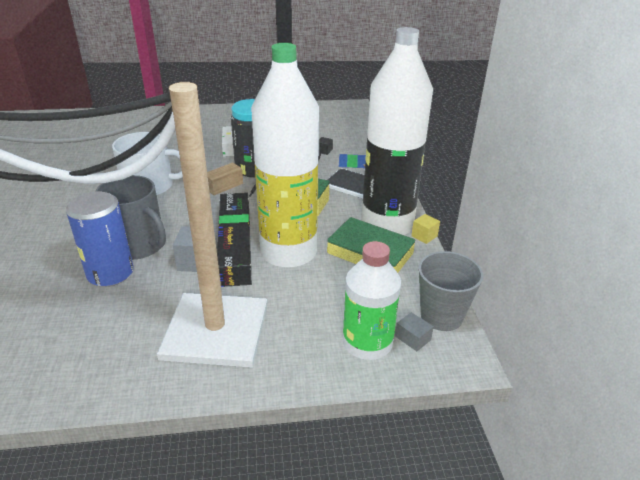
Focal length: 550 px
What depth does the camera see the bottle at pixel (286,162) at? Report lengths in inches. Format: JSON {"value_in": 28.3}
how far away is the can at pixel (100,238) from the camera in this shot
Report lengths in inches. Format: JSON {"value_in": 28.7}
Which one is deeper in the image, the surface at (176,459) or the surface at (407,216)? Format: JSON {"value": "surface at (176,459)"}
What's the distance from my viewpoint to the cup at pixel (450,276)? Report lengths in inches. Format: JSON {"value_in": 29.2}
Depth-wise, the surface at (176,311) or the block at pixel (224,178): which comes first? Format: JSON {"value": "surface at (176,311)"}
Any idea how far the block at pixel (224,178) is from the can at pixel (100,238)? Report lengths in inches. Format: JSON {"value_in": 11.8}
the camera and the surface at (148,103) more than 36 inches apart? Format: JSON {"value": false}
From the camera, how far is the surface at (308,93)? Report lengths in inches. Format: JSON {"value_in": 27.6}
